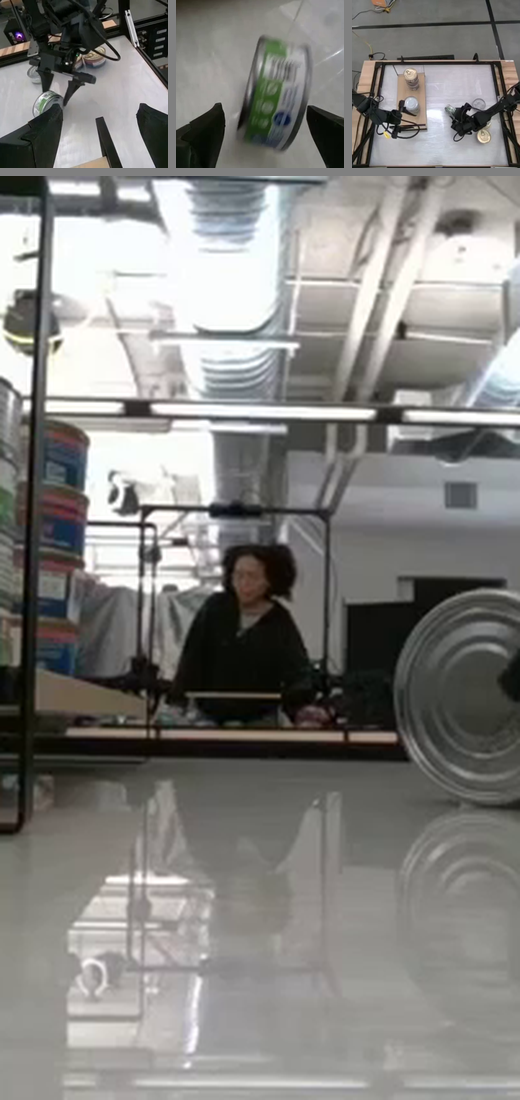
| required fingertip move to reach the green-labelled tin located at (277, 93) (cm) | 0 to the right, then 2 up, then 1 back |
